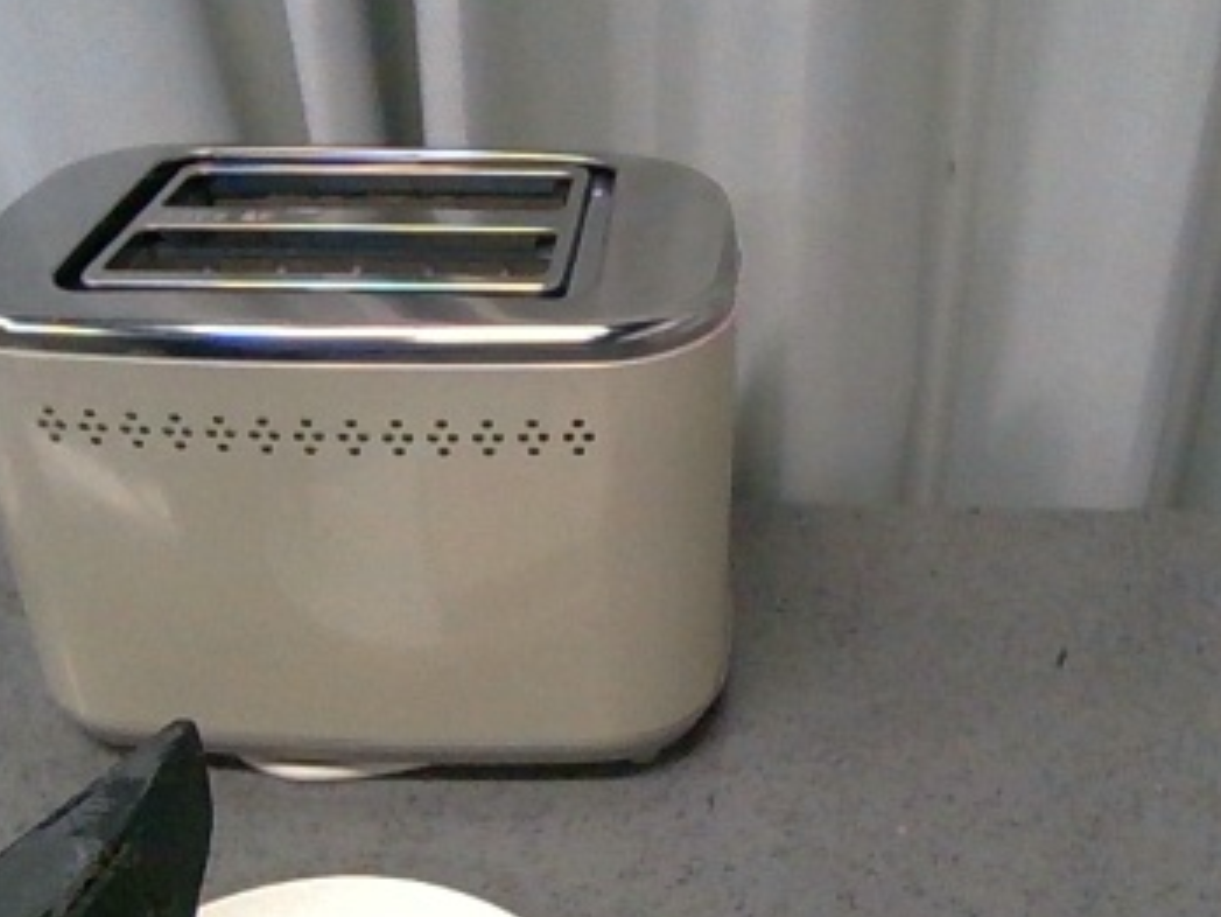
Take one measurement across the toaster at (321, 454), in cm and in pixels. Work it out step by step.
Real span ≈ 22.0 cm
Endpoints: (316, 765), (326, 152)
Apparent span = √((326 - 316)² + (765 - 152)²) = 613 px
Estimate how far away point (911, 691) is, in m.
0.539
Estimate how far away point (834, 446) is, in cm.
66.3
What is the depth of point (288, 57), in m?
0.587
